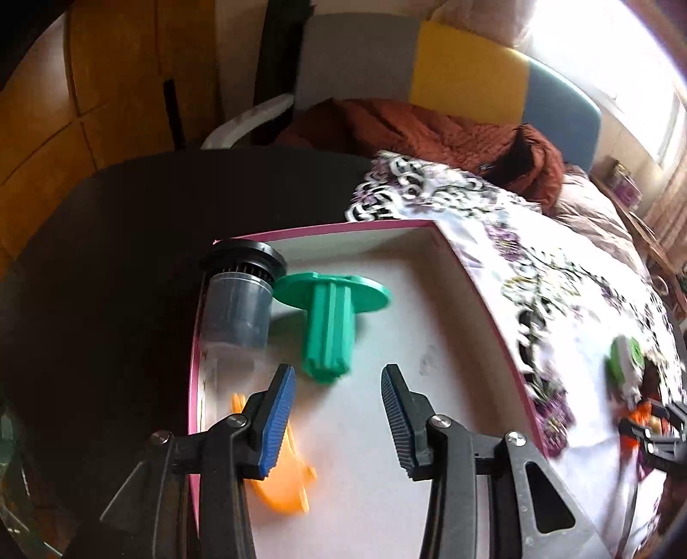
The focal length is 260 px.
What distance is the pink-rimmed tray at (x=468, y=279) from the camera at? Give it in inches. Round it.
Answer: 7 inches
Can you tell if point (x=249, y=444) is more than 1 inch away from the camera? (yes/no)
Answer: yes
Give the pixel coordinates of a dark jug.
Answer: not in this picture
